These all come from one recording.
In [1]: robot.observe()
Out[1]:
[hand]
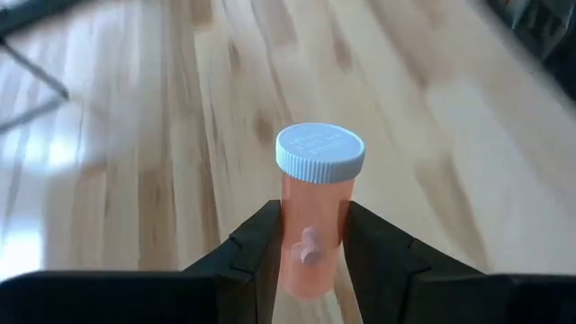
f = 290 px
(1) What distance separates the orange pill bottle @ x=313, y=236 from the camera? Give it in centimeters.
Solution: 9.7 centimeters.
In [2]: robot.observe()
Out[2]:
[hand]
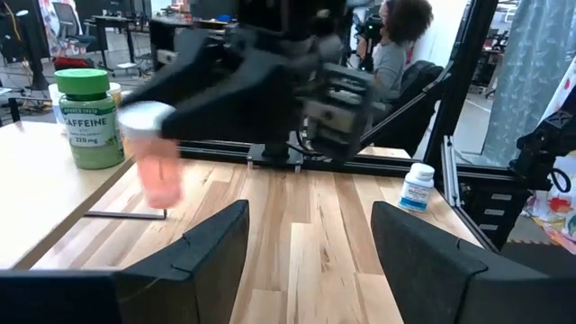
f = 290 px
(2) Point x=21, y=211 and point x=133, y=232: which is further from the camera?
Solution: Point x=133, y=232.
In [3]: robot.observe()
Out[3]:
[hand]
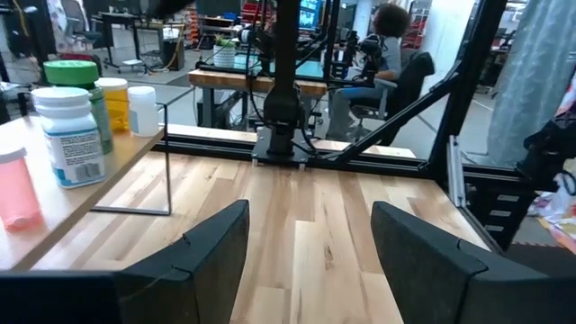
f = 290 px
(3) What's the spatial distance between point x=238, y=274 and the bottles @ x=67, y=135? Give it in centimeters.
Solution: 24.6 centimeters.
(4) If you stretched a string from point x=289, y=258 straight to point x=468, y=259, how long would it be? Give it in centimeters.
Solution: 38.2 centimeters.
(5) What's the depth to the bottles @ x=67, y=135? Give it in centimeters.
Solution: 25.0 centimeters.
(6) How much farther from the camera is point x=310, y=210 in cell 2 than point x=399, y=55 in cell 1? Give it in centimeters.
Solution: 24.3 centimeters.
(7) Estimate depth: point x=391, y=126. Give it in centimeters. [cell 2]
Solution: 65.3 centimeters.
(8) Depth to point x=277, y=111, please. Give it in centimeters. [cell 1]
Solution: 32.0 centimeters.
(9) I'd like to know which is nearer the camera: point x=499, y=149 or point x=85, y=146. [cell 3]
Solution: Point x=85, y=146.
